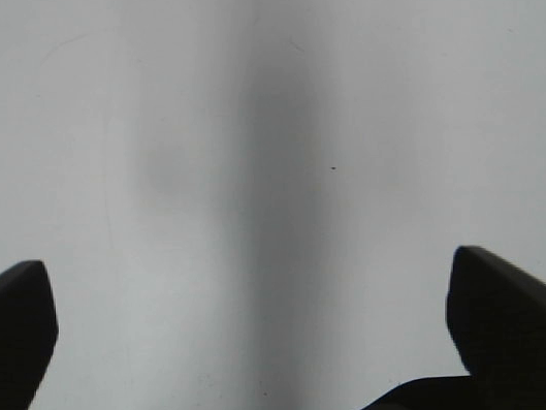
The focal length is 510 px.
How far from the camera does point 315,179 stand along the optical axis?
31.5cm

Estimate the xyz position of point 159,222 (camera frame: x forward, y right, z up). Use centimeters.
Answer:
(30.8, -6.9, -1.1)

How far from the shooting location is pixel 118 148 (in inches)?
11.84

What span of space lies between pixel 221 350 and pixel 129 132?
0.146 meters

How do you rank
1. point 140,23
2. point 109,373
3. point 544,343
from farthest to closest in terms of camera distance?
point 109,373 > point 140,23 > point 544,343

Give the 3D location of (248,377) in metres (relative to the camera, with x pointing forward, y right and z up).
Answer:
(0.326, -0.016, -0.108)

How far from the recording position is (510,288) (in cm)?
10.1

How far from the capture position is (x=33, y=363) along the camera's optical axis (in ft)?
0.360

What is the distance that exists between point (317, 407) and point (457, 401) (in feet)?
0.317

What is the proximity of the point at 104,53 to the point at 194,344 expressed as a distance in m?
0.184

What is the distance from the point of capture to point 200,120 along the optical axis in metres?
0.304

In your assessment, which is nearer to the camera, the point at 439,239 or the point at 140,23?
the point at 140,23

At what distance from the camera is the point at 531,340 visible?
9.5cm

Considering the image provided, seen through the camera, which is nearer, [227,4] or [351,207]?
[227,4]

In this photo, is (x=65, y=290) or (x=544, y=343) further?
(x=65, y=290)

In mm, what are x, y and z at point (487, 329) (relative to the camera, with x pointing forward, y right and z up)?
(109, 44, -26)

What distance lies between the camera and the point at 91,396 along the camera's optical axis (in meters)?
0.317

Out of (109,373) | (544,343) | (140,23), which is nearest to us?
(544,343)

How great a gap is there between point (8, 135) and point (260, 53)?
15.6cm

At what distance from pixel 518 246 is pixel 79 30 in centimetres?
29.9

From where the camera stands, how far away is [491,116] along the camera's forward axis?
12.61 inches

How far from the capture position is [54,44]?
0.951ft

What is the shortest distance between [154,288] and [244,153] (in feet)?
0.327
